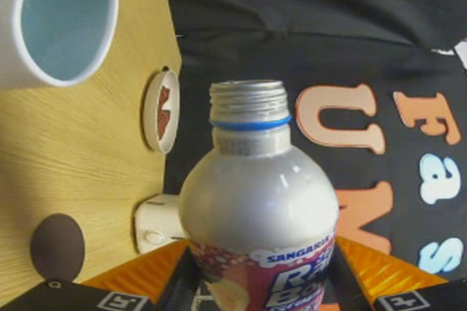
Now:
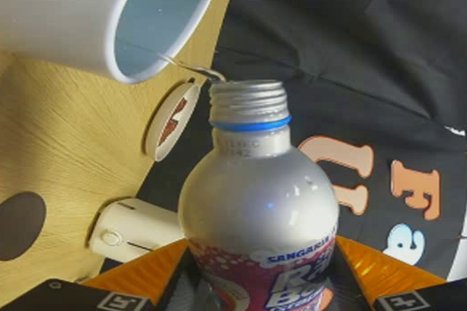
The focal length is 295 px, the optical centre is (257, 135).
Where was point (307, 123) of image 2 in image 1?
[295, 76]
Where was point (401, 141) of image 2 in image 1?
[394, 72]
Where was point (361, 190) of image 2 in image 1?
[373, 129]
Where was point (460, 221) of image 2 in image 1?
out of view
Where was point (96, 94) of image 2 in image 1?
[73, 107]
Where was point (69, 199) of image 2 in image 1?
[98, 211]
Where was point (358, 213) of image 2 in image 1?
[379, 152]
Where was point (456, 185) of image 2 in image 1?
[465, 103]
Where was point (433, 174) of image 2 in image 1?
[438, 97]
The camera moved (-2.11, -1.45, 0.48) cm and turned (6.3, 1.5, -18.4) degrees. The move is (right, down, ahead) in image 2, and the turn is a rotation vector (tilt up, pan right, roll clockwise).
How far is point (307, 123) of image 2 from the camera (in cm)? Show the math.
Same point in image 1: (295, 76)
Lens distortion: too large to triangulate
Depth by eye ≈ 100.7 cm
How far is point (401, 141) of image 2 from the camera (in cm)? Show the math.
Same point in image 1: (394, 72)
Lens distortion: too large to triangulate
Depth by eye ≈ 107.0 cm
